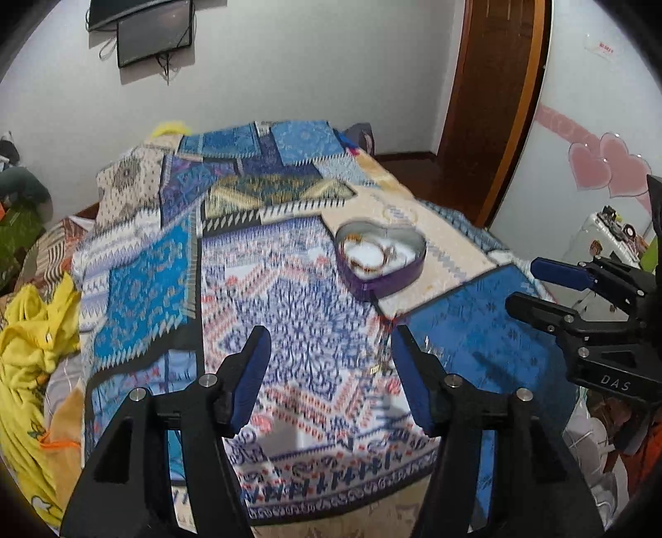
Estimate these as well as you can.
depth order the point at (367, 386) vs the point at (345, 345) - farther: the point at (345, 345)
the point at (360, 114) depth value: 150 centimeters
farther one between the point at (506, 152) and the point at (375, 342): the point at (506, 152)
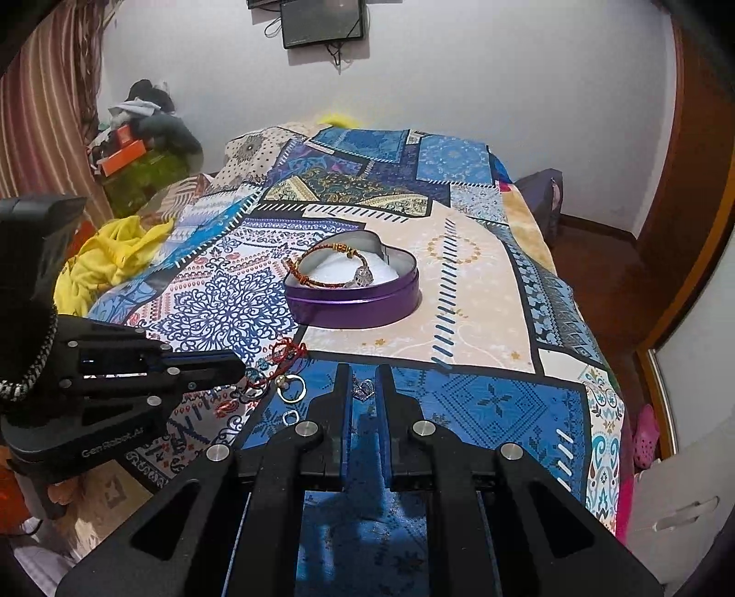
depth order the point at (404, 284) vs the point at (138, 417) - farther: the point at (404, 284)
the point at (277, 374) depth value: 18 centimeters
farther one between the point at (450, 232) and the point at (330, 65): the point at (330, 65)
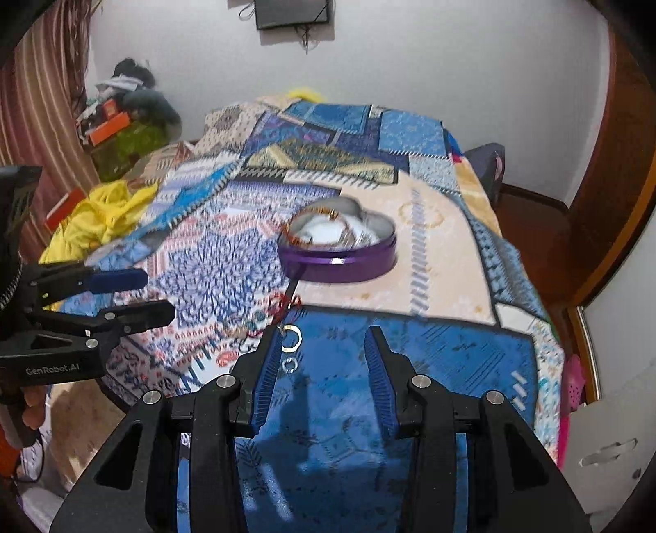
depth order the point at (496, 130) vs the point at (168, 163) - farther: the point at (496, 130)
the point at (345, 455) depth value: 11 centimeters
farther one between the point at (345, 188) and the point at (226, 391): the point at (345, 188)
